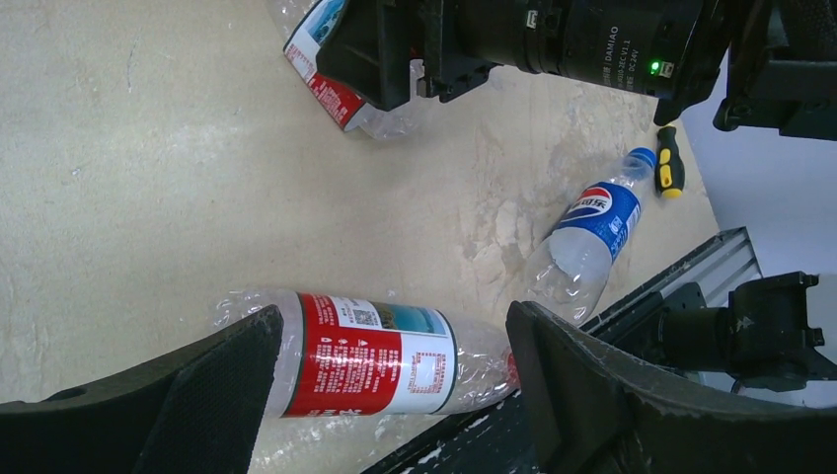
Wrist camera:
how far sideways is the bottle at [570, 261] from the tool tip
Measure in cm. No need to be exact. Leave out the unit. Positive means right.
+12
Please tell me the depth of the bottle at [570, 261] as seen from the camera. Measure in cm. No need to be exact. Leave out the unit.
33
